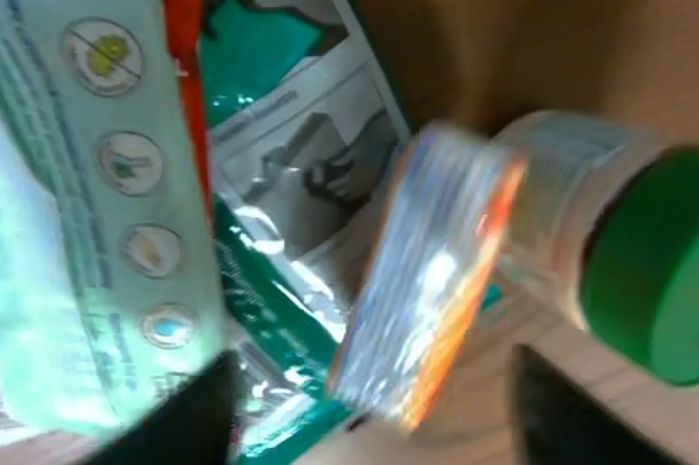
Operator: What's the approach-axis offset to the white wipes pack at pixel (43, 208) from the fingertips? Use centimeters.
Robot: Roughly 1.1 cm ahead of the tips.
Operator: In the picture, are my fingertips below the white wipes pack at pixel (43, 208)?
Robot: Yes.
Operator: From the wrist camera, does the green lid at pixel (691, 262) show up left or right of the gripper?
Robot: I'd say right.
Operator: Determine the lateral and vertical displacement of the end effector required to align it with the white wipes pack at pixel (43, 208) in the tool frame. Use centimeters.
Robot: It's 6.3 cm to the left and 3.5 cm up.
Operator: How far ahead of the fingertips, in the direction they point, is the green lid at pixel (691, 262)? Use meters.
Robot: About 0.026 m along the axis.
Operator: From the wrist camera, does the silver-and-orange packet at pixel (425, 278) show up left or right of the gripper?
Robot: The silver-and-orange packet at pixel (425, 278)? right.
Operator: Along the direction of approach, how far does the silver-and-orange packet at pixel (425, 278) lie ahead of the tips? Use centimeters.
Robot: About 2.8 cm, forward only.
